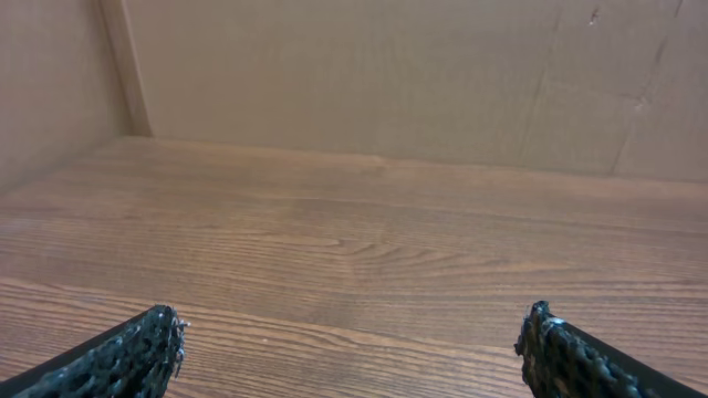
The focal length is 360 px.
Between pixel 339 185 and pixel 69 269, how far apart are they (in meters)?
0.327

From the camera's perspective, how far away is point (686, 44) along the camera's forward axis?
48.3cm

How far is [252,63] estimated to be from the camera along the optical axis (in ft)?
1.920

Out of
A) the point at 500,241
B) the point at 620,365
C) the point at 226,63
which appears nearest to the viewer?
the point at 620,365

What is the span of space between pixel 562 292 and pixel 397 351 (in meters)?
0.178

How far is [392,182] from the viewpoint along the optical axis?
1.758 ft

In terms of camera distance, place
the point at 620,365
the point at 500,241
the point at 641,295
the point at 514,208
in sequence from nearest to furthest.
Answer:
the point at 620,365, the point at 641,295, the point at 500,241, the point at 514,208

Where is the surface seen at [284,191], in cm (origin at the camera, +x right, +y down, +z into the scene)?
(-9.9, -1.1, 50.8)

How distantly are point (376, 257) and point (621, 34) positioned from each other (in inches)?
18.04

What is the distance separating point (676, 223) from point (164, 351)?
22.62 inches

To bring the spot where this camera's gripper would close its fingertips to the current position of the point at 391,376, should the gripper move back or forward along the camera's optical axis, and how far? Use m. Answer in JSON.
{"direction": "forward", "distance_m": 0.170}

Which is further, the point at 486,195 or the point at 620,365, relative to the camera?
the point at 486,195

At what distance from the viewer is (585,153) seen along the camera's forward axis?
57.0 cm

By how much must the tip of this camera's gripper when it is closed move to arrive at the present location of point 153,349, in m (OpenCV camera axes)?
(-0.047, 0.002, -0.010)

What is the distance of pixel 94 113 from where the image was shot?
0.626 meters

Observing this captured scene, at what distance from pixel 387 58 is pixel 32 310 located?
1.689 feet

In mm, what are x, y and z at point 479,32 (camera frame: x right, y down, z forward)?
(178, -240, 512)

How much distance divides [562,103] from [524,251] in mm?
281

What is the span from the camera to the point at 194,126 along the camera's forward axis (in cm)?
65.8

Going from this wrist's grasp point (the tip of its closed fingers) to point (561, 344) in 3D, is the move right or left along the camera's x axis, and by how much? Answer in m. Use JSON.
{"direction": "right", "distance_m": 0.048}

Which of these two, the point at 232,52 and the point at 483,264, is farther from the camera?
the point at 232,52

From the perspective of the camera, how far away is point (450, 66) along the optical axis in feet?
1.774

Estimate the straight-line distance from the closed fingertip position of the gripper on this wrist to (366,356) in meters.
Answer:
0.205

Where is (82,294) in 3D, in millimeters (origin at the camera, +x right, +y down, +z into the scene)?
(-254, 89, 331)

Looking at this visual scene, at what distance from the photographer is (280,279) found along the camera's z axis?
354mm

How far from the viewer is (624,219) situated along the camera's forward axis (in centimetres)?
45.4

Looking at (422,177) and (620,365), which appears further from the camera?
(422,177)
